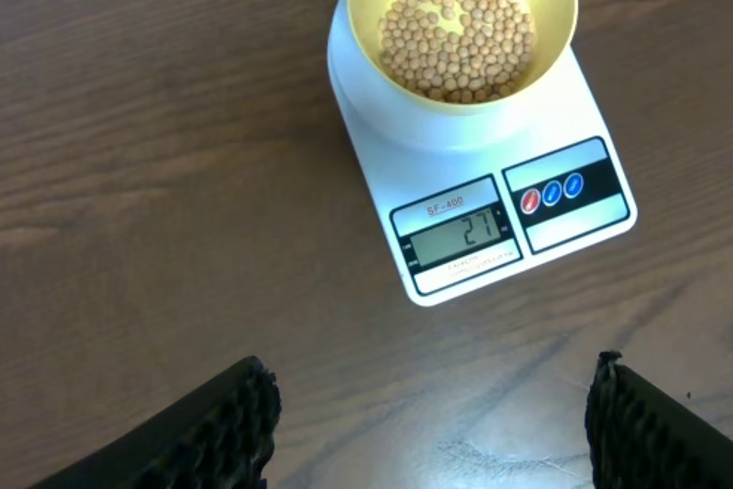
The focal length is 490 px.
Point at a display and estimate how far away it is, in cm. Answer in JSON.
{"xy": [471, 230], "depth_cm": 29.4}
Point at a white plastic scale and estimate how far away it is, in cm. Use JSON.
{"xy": [498, 184], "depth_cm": 29.5}
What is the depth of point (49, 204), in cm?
31.0
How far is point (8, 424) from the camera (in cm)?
28.7
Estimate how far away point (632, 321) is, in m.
0.30
